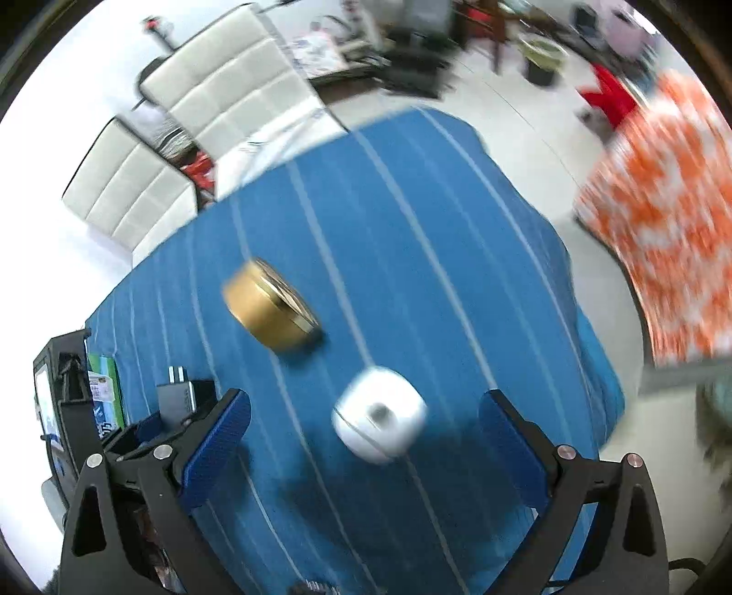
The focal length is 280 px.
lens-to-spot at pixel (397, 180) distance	0.19 m
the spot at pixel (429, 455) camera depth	0.15 m
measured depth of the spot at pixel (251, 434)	0.18 m
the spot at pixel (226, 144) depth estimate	0.70 m
